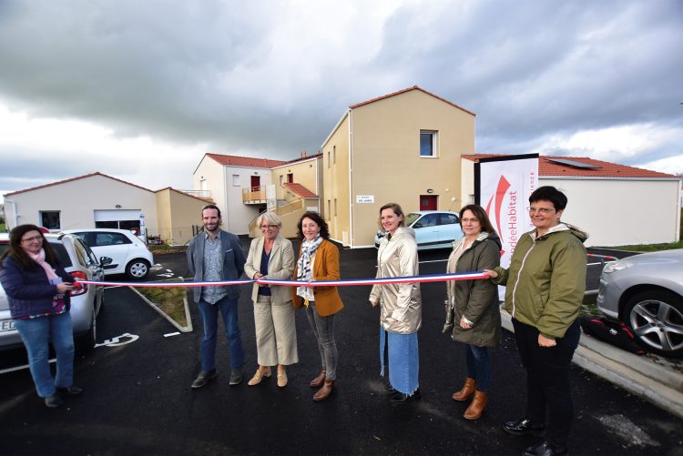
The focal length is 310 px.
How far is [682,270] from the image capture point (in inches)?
132

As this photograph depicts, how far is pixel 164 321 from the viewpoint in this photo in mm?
5367

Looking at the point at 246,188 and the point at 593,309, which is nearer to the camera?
the point at 593,309

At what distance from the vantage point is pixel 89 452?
2406mm

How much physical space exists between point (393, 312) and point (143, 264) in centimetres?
940

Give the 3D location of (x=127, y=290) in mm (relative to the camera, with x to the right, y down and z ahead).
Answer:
(-5240, 1542, 7543)

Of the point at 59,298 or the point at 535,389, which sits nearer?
the point at 535,389

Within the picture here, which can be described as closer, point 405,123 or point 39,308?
point 39,308

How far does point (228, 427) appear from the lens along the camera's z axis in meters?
2.65

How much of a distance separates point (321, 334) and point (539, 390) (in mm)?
1902

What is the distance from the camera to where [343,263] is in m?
11.4

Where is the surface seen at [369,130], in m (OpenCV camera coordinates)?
(1.36, -4.78, 15.07)

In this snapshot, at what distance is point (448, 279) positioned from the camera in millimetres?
2578

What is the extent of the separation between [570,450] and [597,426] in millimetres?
462

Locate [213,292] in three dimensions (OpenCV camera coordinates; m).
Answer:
(-1.37, 0.69, 3.29)

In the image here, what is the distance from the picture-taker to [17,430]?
264 cm

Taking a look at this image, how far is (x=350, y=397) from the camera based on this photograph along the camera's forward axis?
9.98 feet

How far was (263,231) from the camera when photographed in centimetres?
329

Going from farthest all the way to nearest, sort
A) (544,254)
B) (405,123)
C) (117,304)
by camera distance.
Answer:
1. (405,123)
2. (117,304)
3. (544,254)

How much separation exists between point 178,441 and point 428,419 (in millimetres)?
2104

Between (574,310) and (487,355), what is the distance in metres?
0.92

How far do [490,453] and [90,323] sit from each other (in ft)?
15.7

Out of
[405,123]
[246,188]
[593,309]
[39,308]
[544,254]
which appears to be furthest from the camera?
[246,188]
